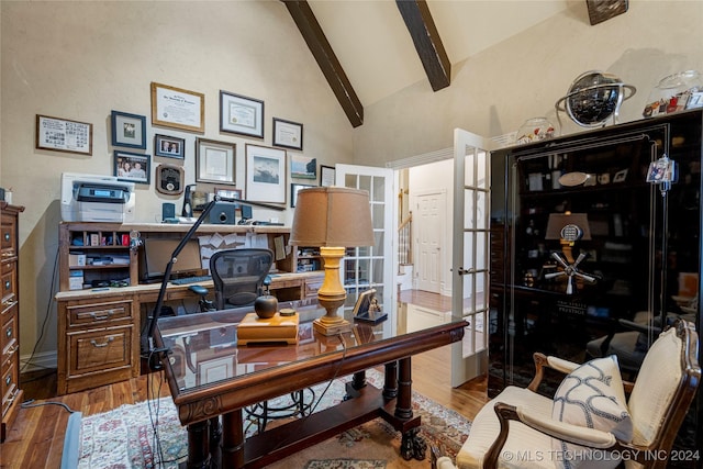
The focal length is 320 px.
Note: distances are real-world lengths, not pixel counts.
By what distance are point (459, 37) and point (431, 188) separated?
3594 mm

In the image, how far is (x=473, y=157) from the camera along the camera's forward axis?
2.63m

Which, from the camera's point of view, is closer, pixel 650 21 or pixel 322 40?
pixel 650 21

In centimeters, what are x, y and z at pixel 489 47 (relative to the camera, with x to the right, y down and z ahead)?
(122, -165, 287)

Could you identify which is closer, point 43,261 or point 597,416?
point 597,416

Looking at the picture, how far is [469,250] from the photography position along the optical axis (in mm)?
2934

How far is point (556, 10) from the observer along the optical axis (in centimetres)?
244

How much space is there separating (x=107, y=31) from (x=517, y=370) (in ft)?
14.4

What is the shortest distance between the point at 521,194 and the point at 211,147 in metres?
3.01

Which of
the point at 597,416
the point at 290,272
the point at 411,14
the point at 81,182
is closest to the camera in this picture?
the point at 597,416

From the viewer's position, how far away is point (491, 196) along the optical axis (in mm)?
2309

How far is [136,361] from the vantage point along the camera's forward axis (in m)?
2.59

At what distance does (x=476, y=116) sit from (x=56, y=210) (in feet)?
12.4

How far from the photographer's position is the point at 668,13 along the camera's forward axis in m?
1.96

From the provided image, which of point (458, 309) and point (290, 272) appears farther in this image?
point (290, 272)

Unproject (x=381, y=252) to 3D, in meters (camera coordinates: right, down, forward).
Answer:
(0.36, 0.21, 3.92)

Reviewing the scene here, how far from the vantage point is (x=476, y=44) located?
294 cm

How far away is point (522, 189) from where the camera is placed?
2115 mm

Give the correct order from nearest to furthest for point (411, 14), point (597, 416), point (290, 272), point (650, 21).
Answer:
point (597, 416) → point (650, 21) → point (411, 14) → point (290, 272)

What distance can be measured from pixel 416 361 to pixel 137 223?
113 inches

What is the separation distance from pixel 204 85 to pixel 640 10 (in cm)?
366

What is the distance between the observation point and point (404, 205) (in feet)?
22.6

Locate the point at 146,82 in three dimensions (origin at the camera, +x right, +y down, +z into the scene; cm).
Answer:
(-198, -146, 313)
